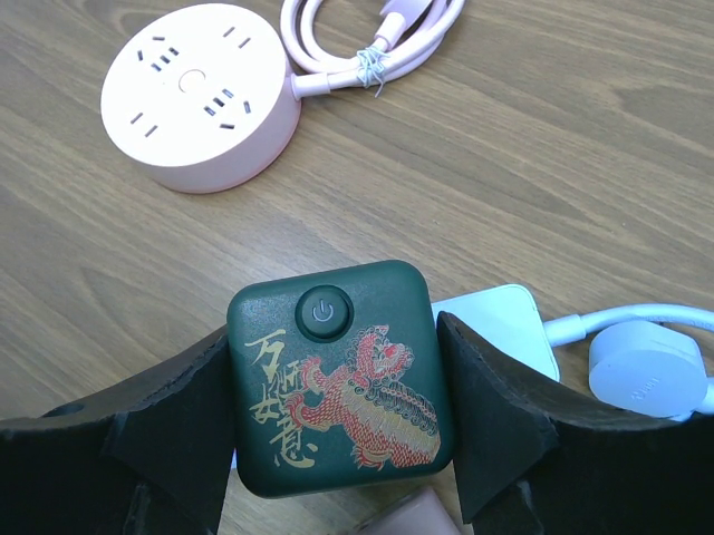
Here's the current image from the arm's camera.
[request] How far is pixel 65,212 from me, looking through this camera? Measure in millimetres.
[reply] ~240 mm
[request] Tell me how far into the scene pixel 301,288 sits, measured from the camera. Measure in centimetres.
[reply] ~12 cm
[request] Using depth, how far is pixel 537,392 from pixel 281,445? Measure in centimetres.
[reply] ~6 cm
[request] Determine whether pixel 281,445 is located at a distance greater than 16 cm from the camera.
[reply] No
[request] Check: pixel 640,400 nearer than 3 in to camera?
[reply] No
